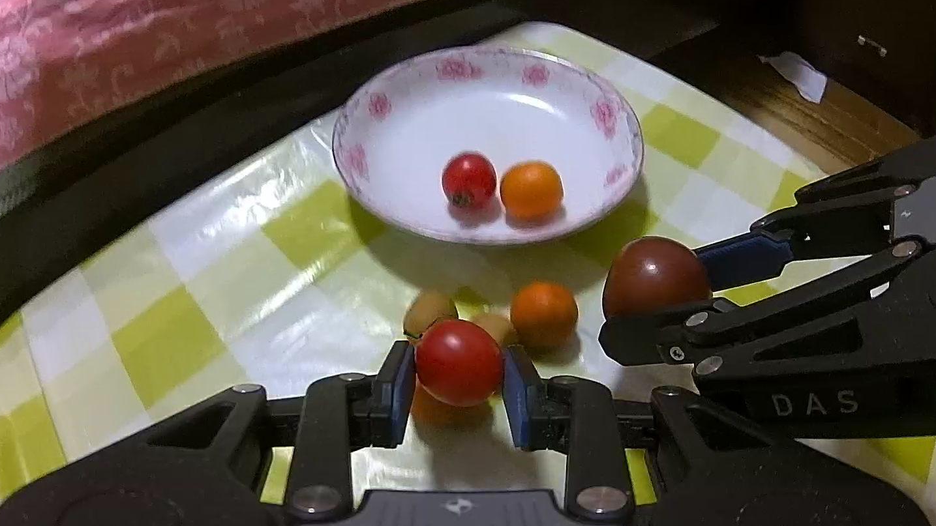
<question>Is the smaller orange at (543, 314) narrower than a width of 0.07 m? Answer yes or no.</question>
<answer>Yes.</answer>
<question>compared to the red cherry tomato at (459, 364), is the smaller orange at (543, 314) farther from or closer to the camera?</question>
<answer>farther</answer>
